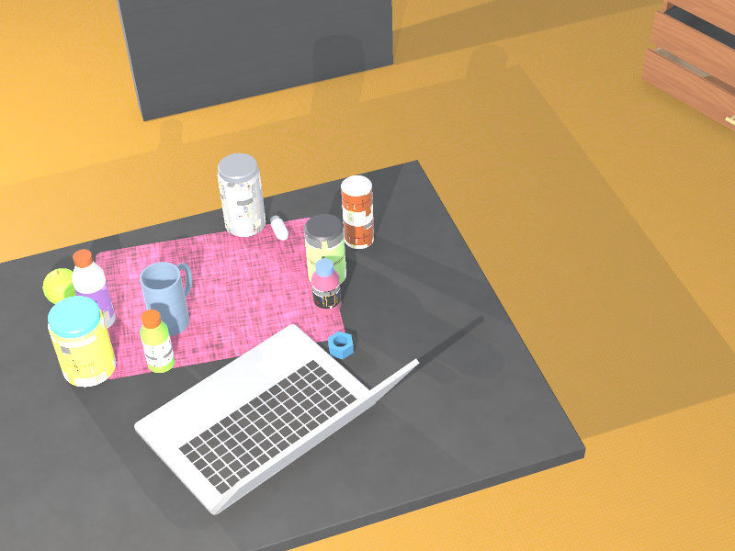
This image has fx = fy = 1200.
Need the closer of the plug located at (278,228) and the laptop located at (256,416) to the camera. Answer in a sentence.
The laptop is nearer.
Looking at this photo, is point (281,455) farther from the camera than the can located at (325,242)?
No.
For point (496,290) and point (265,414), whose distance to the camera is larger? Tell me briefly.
Point (496,290).
